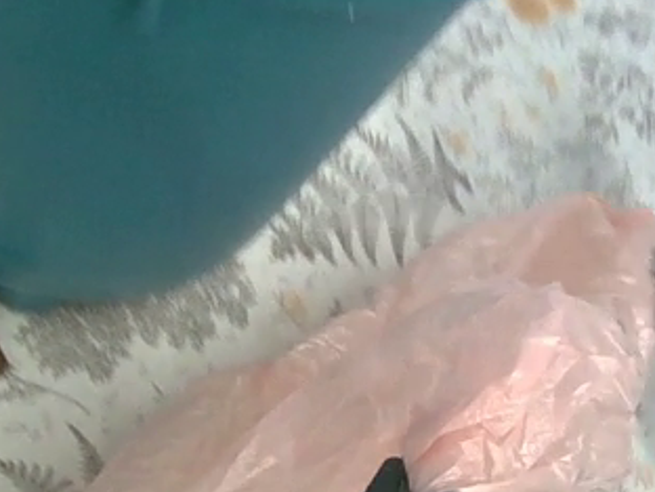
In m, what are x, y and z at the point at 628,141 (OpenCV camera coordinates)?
(0.229, -0.079, 0.677)

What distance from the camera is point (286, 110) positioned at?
0.29 m

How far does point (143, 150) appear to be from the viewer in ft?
0.97

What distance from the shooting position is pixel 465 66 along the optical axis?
63.7cm

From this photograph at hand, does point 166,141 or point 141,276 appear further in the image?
point 141,276

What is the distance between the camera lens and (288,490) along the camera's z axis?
0.33 m

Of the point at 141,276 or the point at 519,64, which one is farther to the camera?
the point at 519,64

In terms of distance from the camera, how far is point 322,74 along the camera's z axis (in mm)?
271

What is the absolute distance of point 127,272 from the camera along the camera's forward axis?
0.39 meters

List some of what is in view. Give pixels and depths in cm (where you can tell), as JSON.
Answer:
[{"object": "bin", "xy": [145, 49], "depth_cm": 24.6}, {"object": "pink film", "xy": [376, 396]}]

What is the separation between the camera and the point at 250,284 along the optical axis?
19.42 inches

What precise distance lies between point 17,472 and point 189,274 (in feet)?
0.38

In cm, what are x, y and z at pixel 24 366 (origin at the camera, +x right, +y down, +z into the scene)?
(-13.8, 5.6, 42.7)

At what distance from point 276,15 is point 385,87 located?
0.09m

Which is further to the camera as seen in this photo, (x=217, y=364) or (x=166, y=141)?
(x=217, y=364)

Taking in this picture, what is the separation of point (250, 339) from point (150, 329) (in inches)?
2.05

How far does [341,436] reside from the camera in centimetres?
34.6

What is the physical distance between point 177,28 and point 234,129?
0.177ft
